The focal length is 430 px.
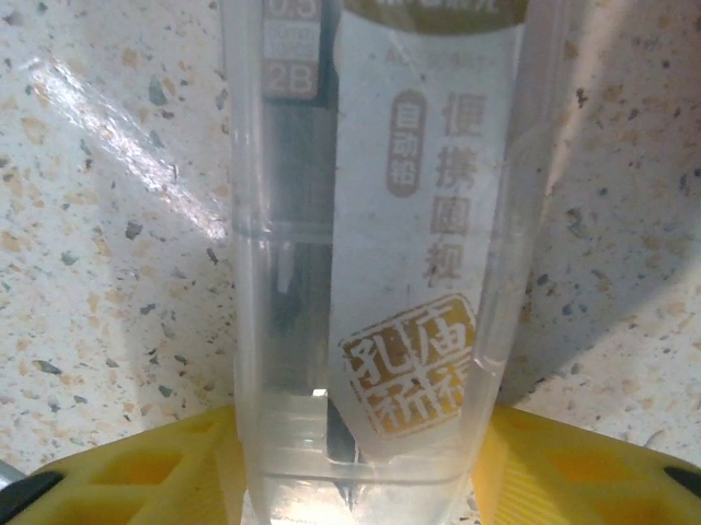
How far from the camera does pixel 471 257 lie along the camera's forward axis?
0.07m

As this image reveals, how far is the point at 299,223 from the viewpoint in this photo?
6.8 cm

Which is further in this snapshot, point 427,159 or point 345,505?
point 345,505

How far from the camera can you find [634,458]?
0.214ft

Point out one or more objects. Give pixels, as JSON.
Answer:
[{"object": "clear plastic case", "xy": [362, 275]}]

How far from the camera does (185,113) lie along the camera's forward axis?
72mm

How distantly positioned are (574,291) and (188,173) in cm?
7.5

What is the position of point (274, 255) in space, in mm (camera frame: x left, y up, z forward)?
(13, 2, 71)

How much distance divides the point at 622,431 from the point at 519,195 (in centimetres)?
6.2

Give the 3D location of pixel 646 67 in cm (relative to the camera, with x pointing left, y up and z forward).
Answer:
(-4.8, 3.3, 6.9)

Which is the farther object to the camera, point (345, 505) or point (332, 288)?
point (345, 505)

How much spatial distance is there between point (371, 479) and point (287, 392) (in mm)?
27

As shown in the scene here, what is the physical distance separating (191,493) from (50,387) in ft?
0.17

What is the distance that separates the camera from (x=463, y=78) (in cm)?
6.0

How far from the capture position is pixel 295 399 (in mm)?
79

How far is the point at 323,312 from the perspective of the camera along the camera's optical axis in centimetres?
7.2

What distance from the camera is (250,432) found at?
0.284ft

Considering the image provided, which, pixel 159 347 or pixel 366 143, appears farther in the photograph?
pixel 159 347
